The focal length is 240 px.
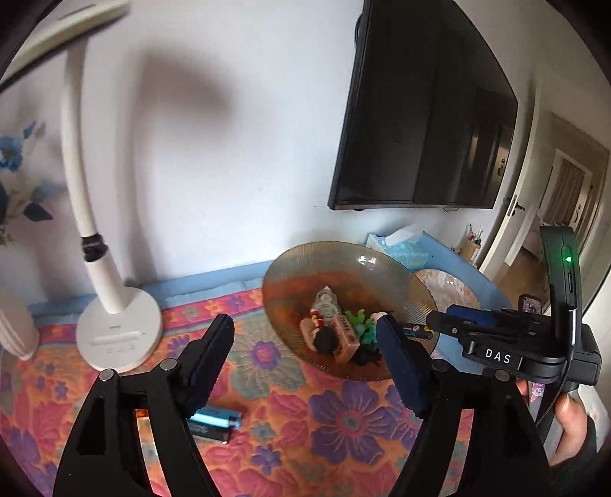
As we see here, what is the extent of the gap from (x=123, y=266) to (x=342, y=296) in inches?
15.80

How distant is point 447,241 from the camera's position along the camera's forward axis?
901 mm

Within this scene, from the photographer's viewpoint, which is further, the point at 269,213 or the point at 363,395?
the point at 269,213

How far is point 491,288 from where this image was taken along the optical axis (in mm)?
399

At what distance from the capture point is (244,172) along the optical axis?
1.168 feet

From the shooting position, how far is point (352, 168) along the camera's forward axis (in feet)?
1.073

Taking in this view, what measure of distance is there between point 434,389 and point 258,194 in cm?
38.3

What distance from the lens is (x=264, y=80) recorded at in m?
0.278

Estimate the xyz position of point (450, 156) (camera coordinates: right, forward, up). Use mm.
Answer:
(339, 427, 228)

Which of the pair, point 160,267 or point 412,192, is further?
point 412,192

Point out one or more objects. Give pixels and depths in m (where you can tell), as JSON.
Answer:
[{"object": "ribbed amber glass bowl", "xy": [344, 264]}, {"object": "blue lighter", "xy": [214, 419], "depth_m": 0.191}]

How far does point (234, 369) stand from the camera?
0.880 ft

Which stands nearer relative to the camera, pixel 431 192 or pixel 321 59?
pixel 321 59

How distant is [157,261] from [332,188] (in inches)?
12.62

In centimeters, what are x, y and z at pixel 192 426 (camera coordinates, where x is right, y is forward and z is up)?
(-11.9, 18.3, -18.4)

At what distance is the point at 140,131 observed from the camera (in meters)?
0.235

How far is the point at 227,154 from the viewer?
32.5 cm

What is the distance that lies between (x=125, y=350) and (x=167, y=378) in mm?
269
